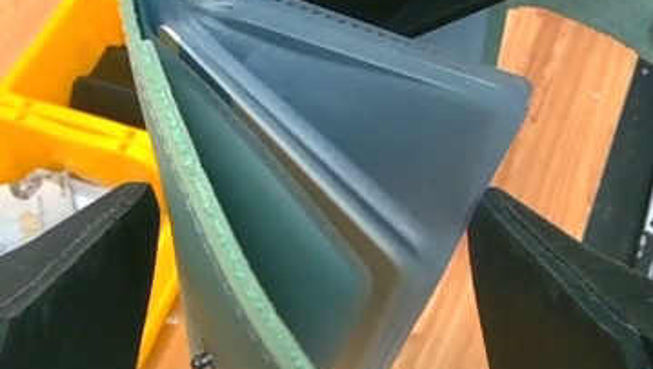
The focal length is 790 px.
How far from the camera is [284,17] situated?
11.7 centimetres

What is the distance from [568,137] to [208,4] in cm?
45.7

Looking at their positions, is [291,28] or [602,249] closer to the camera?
[291,28]

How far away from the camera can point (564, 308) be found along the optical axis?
95 millimetres

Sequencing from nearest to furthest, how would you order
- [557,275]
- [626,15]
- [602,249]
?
1. [557,275]
2. [626,15]
3. [602,249]

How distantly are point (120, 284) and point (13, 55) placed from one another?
0.60 m

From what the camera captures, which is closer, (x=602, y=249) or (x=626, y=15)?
(x=626, y=15)

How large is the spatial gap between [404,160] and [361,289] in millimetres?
20

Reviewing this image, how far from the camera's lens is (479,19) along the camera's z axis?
0.524ft

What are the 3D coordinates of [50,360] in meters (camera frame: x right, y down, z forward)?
(-0.034, 0.022, 0.099)

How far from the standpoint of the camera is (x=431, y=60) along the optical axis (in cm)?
11.4

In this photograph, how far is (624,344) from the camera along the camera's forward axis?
0.08 m

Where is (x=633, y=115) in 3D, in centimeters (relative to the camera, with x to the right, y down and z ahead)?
(21.0, -4.8, 54.1)

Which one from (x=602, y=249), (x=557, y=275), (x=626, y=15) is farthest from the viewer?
(x=602, y=249)

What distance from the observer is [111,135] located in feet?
1.67

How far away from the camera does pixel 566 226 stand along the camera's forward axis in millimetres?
507

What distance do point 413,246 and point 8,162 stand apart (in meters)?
0.52

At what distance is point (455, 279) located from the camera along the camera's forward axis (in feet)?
1.65

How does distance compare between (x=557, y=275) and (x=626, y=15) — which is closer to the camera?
(x=557, y=275)

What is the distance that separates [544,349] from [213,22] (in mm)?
65

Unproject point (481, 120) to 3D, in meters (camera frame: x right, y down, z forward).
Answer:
(0.022, -0.009, 0.115)

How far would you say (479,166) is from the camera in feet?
0.38

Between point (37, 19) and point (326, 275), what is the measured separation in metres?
0.66
